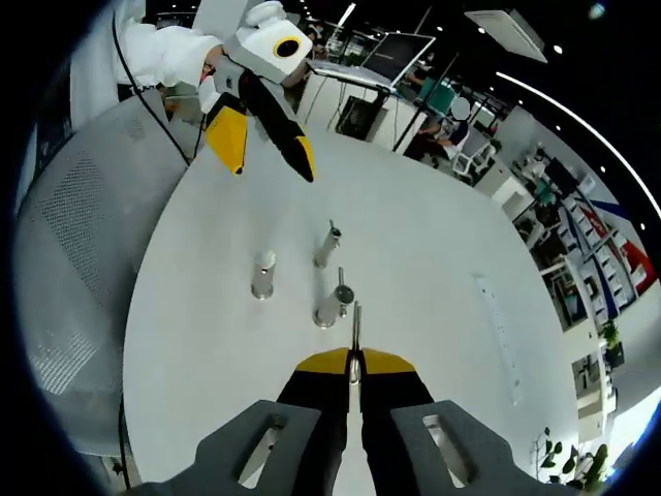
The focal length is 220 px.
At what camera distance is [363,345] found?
0.238 metres

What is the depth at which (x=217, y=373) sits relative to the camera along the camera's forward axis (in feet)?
0.523

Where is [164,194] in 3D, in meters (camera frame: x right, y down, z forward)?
(-0.280, -0.090, 0.245)

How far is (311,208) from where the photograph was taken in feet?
1.111

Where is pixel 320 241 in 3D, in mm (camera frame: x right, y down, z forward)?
(-33, -16, 307)

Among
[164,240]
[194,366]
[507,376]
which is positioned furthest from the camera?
[507,376]

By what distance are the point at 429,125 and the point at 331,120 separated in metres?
1.123

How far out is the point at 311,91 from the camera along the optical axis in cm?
164.9

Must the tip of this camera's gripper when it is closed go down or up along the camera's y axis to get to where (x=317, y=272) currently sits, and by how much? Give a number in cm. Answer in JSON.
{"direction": "up", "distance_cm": 3.7}

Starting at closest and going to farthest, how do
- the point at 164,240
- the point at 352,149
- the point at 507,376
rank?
the point at 164,240 → the point at 507,376 → the point at 352,149

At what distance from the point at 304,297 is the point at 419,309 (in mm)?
169

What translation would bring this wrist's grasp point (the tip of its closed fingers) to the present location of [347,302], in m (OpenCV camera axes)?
(-0.001, -0.018, 0.064)

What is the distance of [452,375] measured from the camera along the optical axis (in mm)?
251

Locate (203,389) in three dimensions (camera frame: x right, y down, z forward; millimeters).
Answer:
(-132, 129, 144)

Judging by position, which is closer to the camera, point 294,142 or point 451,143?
point 294,142

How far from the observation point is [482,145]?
6.896ft

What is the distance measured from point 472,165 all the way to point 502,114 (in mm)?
2571

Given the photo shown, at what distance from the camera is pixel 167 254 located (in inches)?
7.92

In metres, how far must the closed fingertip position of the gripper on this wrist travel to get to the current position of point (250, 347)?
0.122

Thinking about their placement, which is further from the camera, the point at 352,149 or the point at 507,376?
the point at 352,149

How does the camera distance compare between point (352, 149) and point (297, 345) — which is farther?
point (352, 149)

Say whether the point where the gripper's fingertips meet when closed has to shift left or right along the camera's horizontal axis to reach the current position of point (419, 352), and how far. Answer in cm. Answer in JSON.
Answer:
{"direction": "right", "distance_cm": 9.6}

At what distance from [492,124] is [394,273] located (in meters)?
5.683

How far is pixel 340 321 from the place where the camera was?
24.6 centimetres

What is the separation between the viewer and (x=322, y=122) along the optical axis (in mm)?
1874

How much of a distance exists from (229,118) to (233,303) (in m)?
0.179

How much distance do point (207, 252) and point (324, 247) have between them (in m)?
0.146
